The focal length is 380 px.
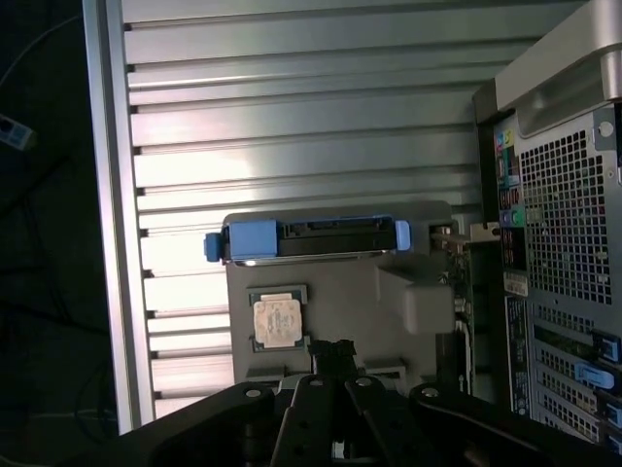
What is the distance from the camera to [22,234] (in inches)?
45.42

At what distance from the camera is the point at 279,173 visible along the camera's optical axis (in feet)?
1.21

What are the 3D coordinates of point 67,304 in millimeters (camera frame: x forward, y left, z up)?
(1156, 739, -200)

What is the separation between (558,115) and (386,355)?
243mm

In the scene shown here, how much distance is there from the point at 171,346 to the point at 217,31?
30.8 centimetres

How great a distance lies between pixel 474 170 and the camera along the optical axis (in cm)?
37.1

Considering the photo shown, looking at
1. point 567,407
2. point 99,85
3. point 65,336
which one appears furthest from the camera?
point 65,336

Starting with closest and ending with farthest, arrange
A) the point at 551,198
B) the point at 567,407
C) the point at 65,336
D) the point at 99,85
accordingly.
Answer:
1. the point at 551,198
2. the point at 567,407
3. the point at 99,85
4. the point at 65,336

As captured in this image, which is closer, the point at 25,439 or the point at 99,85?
the point at 99,85

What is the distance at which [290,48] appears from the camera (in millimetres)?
366

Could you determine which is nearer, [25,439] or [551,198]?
[551,198]

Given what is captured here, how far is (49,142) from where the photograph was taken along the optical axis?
1.16 meters

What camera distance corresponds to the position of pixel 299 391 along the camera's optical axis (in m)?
0.10

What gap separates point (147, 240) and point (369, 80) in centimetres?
26.5

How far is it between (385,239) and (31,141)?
1.34 meters

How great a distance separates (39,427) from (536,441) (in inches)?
60.31

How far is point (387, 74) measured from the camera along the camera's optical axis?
368 millimetres

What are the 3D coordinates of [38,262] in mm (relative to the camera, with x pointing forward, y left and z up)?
(1153, 827, -73)

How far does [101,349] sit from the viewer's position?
116.7cm

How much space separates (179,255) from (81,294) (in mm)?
981

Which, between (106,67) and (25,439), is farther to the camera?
(25,439)

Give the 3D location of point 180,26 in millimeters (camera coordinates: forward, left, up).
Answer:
(366, 125, 204)

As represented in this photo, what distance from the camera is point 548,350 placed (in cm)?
32.6
